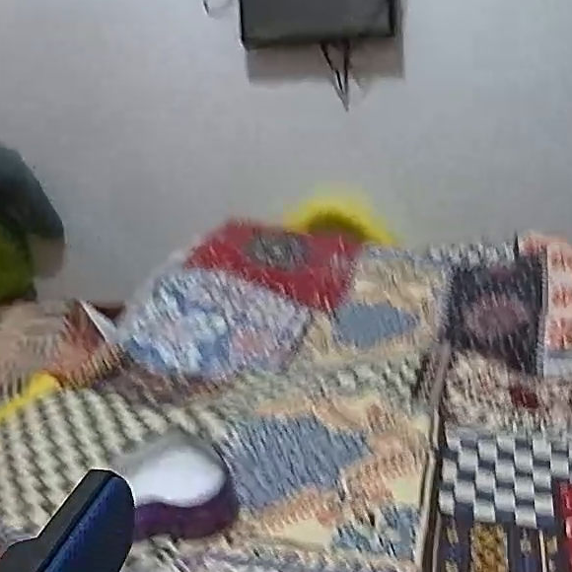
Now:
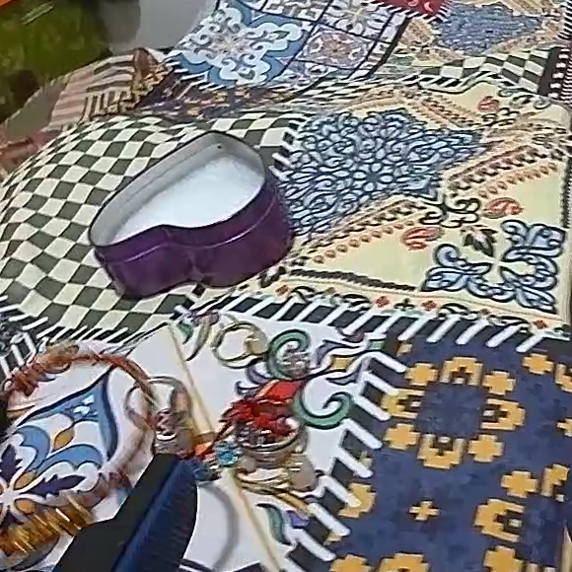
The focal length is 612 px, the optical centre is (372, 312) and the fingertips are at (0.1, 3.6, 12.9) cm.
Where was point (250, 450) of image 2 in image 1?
out of view
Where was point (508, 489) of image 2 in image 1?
out of view
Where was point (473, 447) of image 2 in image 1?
out of view
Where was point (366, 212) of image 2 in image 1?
[291, 497]
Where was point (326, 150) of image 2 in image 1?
[259, 447]
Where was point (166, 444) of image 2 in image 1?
out of view
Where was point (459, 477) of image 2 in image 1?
out of view
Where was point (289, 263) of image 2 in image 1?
[243, 530]
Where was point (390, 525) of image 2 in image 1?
out of view
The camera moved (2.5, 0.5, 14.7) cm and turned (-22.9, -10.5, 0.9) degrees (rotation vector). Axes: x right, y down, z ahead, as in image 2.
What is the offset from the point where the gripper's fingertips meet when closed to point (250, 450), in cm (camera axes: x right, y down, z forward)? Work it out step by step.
Same point in image 1: out of view, so can't triangulate
Estimated depth: about 17.9 cm
Right of the camera: about -3.7 cm
Down from the camera: about 4.2 cm
Offset = (right, down, depth) - fingertips = (-3.7, 4.2, 17.9) - (0.1, 3.6, 12.9) = (-3.8, 0.6, 5.0) cm
Would the fingertips close on that exact spot? no
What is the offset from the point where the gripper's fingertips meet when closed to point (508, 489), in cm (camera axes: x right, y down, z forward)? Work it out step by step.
Same point in image 1: out of view, so can't triangulate
Estimated depth: about 15.8 cm
Right of the camera: about 3.7 cm
Down from the camera: about 4.8 cm
Offset = (right, down, depth) - fingertips = (3.7, 4.8, 15.8) - (0.1, 3.6, 12.9) = (3.6, 1.2, 2.9) cm
Would the fingertips close on that exact spot? no
